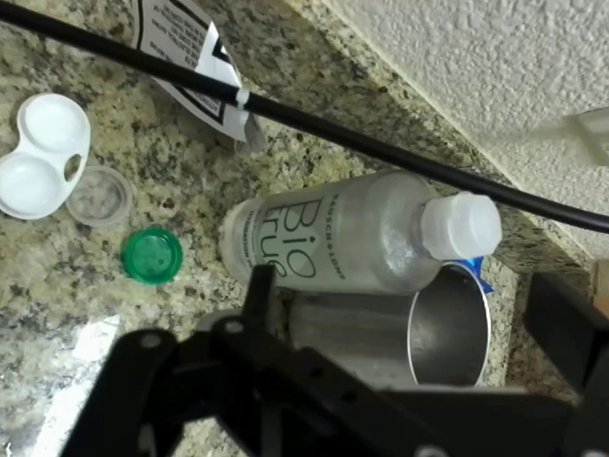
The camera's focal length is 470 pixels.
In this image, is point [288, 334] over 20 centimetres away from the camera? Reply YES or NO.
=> YES
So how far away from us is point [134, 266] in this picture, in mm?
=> Estimated at 256 millimetres.
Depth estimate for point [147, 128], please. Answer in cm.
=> 27.1 centimetres, roughly.
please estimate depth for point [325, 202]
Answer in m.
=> Estimated at 0.224 metres.
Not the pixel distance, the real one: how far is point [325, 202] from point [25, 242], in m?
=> 0.143 metres
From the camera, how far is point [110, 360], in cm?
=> It's 10.1 centimetres away.
